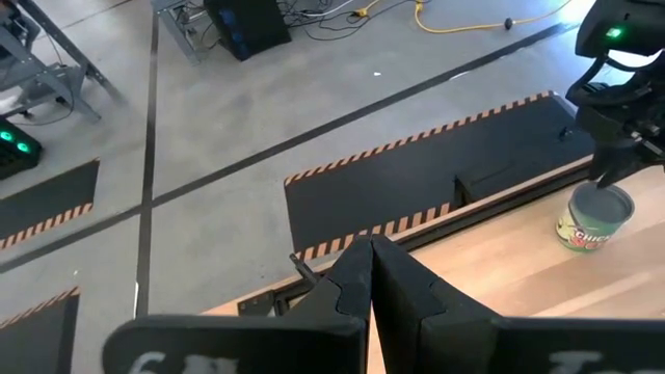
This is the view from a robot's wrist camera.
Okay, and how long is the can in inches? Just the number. 3.9
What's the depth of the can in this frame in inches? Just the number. 16.3
